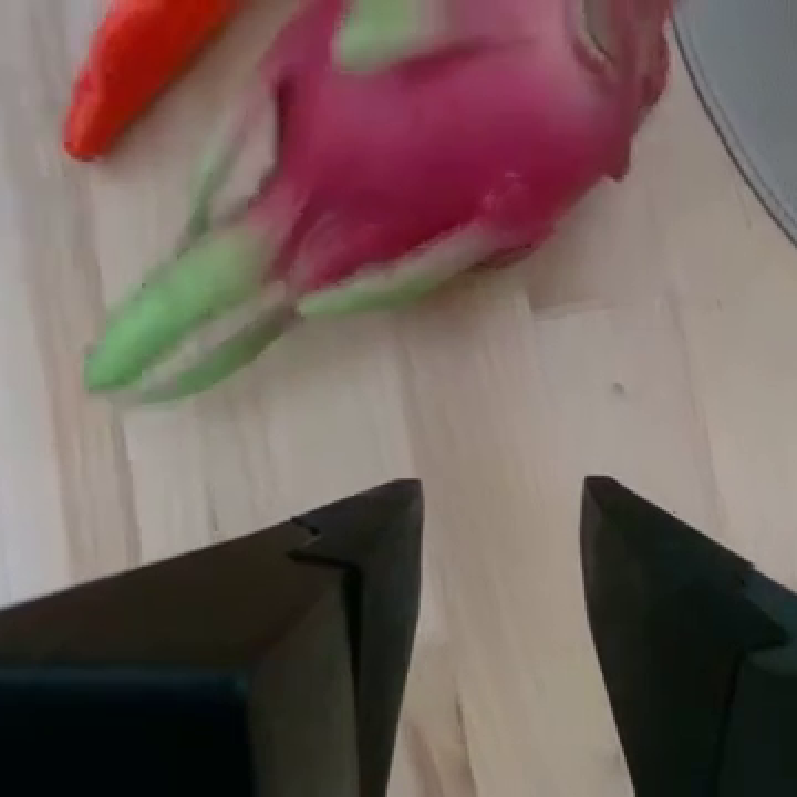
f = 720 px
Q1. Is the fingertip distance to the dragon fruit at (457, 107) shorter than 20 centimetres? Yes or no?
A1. yes

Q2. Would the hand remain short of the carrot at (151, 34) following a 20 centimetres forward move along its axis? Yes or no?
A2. no

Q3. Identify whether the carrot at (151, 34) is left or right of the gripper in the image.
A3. left

